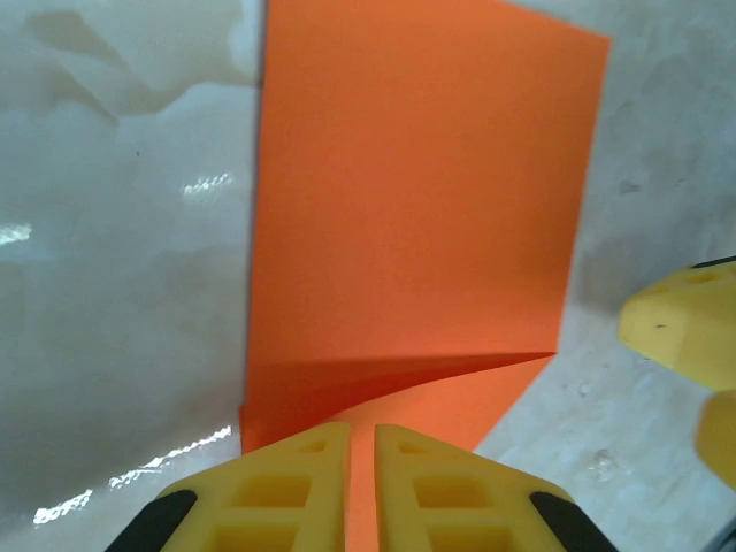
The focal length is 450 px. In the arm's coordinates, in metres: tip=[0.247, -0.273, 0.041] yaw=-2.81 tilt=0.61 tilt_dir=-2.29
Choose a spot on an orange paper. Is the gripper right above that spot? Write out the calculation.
Orange paper: at (428, 125)
Going straight down, the gripper lands at: (305, 394)
Offset right in the picture ≈ 0.036 m
Offset up in the picture ≈ 0.070 m
Picture right, in the arm's axes = (cos(yaw), sin(yaw)) = (cos(-2.81), sin(-2.81)) = (-0.946, -0.326)
Picture up, in the arm's axes = (-sin(yaw), cos(yaw)) = (0.326, -0.946)
Move = offset right · picture right + offset up · picture up = 0.036 · (-0.946, -0.326) + 0.070 · (0.326, -0.946) = (-0.011, -0.078) m
New position = tip + move = (0.247, -0.273) + (-0.011, -0.078) = (0.236, -0.351) m
Length of the move = √((-0.011)² + (-0.078)²) = 0.079 m
Lined up (within 0.02 m)? 0.079 ≥ 0.02, so no
